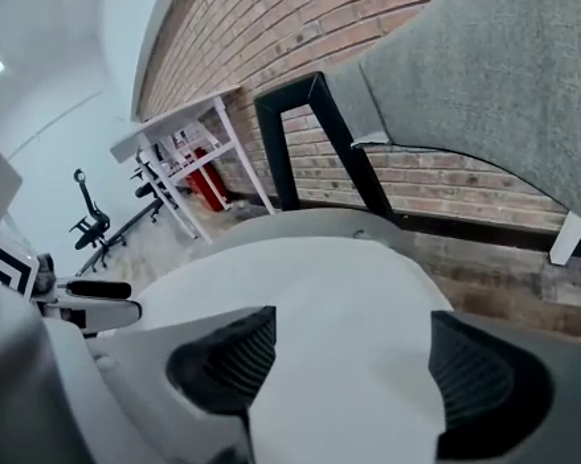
The range from the camera to point x=171, y=232 is 197 cm.
The camera is separated from point x=318, y=115 by 24 cm.
Between point x=510, y=105 and point x=241, y=114, the nearer to the camera turns out to be point x=510, y=105.
The estimated distance from point x=241, y=114 to point x=475, y=278 is 124 cm.
Taking point x=475, y=278 as the reference, point x=240, y=179 is farther away by 102 cm.
